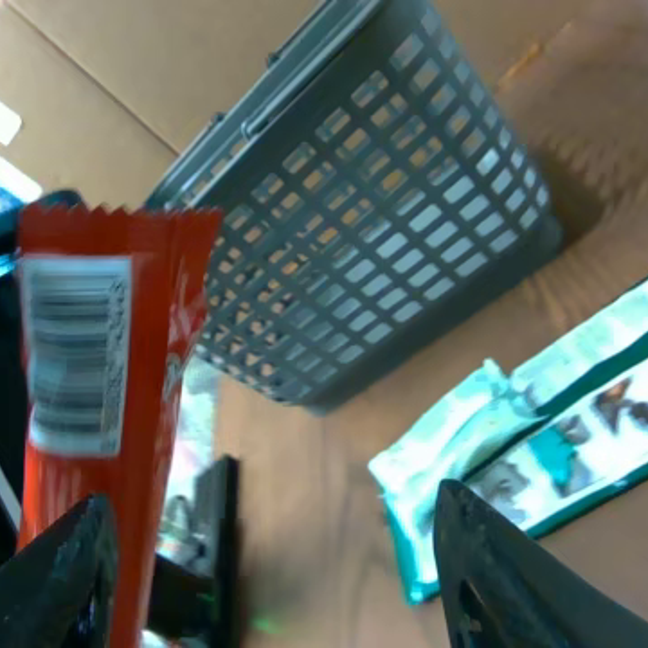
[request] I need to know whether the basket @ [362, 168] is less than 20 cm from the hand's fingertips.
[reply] No
